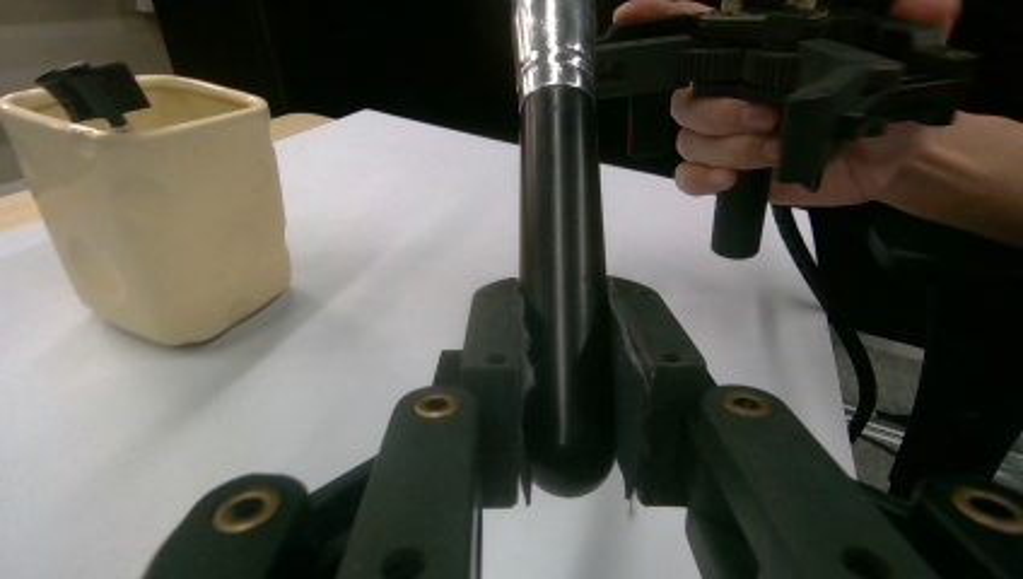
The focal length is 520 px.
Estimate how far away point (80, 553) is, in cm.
17.3
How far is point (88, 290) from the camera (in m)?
0.25
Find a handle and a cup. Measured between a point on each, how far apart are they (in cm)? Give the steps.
Handle: pixel (739, 211), depth ≈ 26.3 cm
Cup: pixel (158, 196), depth ≈ 20.9 cm
Offset across the image ≈ 25.8 cm
Depth offset = 26.3 − 20.9 = 5.4 cm
Total distance = √(offset across the image² + depth offset²) = √(25.8² + 5.4²) = 26.4 cm
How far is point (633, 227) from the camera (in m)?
0.44
